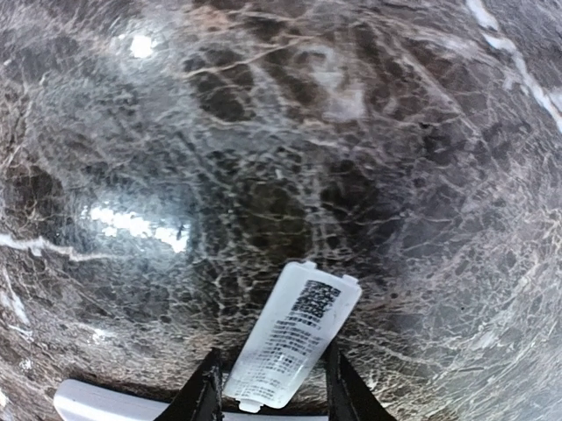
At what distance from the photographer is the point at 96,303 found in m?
0.086

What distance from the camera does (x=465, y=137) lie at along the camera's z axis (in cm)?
6.7

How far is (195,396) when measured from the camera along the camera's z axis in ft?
0.211

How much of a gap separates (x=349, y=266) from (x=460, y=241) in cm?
3.5

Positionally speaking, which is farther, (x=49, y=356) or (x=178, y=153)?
(x=49, y=356)

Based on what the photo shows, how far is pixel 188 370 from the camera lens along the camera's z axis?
3.80 inches

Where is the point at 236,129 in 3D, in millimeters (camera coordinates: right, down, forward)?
(-8, -19, 67)

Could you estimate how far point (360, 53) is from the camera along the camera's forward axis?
0.060 m

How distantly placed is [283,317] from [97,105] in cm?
7.7

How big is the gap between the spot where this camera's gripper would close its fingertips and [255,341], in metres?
0.014

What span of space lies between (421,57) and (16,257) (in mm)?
141

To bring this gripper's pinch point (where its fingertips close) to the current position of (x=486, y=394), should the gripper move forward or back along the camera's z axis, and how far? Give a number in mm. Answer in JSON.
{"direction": "forward", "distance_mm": 19}

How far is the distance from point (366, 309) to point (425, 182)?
4.2 cm

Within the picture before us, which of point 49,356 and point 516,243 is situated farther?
point 49,356

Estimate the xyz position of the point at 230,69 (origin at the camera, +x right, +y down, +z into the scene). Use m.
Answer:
(-0.009, -0.032, 0.062)

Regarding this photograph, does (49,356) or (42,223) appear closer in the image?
(42,223)

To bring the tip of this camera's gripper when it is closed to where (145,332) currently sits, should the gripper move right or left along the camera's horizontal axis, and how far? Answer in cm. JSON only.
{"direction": "left", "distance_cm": 4.3}

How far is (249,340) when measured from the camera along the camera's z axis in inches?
3.50

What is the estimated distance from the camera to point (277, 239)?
0.252ft

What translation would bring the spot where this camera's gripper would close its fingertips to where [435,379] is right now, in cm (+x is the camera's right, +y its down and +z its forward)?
(7.0, 2.0, 0.9)

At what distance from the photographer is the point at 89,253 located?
79 millimetres

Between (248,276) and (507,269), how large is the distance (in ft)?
0.293

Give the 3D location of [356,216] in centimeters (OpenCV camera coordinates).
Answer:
(2.1, 0.1, 7.5)

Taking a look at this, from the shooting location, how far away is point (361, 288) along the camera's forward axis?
0.272 ft

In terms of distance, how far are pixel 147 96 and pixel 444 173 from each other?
77 mm
